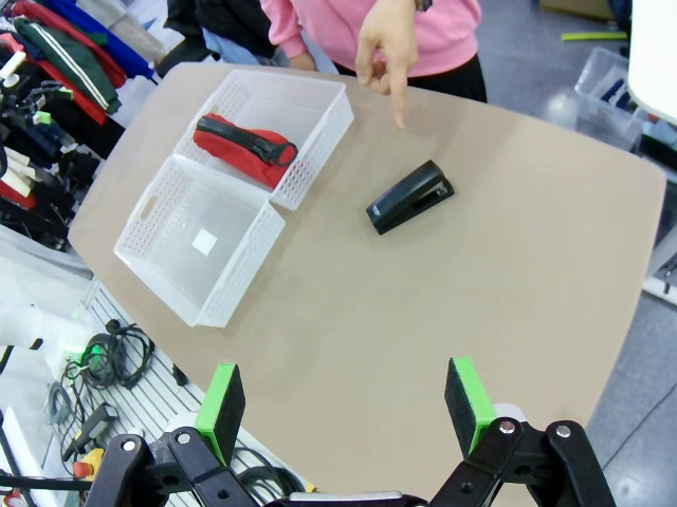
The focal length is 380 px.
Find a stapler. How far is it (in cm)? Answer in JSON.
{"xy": [412, 196], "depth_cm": 47.9}
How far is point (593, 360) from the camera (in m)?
0.366
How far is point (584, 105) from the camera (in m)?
1.298
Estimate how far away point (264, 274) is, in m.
0.578
